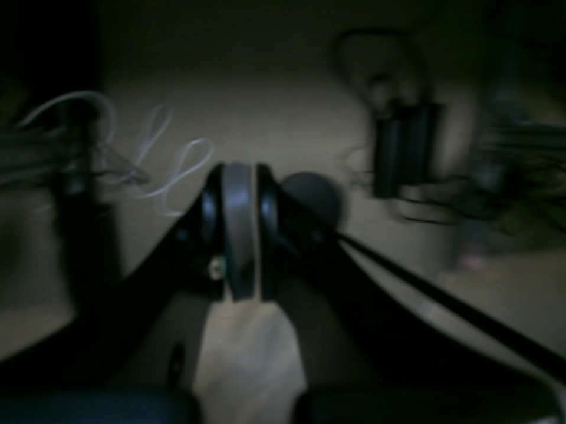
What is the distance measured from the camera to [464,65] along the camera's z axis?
28.8 centimetres

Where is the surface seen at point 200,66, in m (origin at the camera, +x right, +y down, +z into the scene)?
(-0.062, -0.108, 0.235)

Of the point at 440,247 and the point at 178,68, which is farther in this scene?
the point at 440,247

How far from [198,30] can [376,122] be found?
158 mm

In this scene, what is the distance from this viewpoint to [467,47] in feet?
0.94

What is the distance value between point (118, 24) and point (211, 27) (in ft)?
0.21

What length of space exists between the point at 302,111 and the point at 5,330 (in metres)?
0.30

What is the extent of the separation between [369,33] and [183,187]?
0.19m

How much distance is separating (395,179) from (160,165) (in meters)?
0.20

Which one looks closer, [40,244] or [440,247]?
[40,244]

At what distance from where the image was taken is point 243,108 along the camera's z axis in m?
0.25

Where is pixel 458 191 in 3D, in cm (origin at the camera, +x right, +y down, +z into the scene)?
(16.1, -1.9, 31.6)

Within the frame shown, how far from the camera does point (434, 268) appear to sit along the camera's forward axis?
328 millimetres

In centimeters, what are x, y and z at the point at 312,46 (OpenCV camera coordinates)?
(2.2, -12.8, 25.4)

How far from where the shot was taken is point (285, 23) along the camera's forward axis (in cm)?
24.5

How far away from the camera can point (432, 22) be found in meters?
0.27

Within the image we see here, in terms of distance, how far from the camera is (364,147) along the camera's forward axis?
282mm

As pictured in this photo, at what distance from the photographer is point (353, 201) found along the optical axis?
29.2cm

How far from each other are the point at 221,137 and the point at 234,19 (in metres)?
0.09

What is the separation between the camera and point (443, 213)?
1.040ft
